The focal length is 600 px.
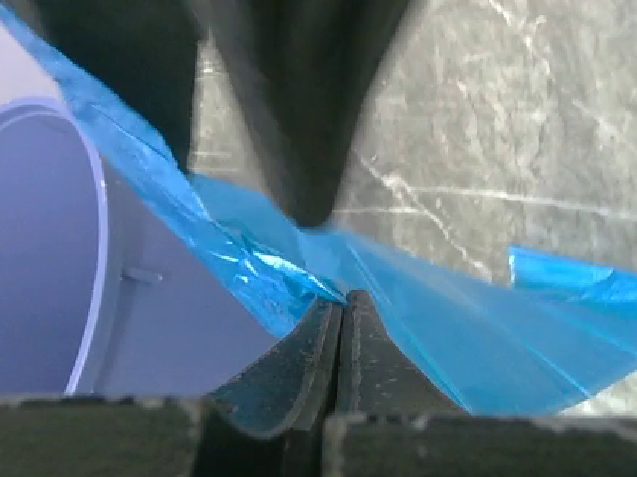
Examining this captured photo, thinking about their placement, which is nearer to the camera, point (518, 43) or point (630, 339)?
point (630, 339)

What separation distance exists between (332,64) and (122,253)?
20.4cm

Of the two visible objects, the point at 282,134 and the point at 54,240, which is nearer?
the point at 282,134

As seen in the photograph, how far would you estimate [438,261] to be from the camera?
0.487m

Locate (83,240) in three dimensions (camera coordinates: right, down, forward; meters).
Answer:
(-0.186, 0.001, 0.492)

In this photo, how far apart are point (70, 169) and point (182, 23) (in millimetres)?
303

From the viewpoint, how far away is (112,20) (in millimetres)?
146

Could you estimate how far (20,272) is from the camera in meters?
0.476

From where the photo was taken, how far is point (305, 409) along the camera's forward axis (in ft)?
0.254

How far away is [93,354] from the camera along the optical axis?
278 mm

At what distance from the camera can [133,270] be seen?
0.299 m

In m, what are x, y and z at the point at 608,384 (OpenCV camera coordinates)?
(0.194, 0.098, 0.383)

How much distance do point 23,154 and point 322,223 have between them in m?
0.351

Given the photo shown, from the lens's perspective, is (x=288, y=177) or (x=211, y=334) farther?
(x=211, y=334)

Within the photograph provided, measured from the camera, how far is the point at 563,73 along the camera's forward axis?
1.510 ft

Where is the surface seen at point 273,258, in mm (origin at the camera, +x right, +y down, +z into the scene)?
(-11, 5, 156)

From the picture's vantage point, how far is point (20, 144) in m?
0.408

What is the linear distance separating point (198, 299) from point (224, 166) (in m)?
0.353

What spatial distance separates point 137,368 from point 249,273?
0.559 ft

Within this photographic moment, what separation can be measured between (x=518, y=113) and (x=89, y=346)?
1.198 ft

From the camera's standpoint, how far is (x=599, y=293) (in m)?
0.402

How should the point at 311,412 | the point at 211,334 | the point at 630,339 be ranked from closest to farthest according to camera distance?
the point at 311,412 → the point at 211,334 → the point at 630,339

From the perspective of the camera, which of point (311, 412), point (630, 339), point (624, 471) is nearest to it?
point (624, 471)
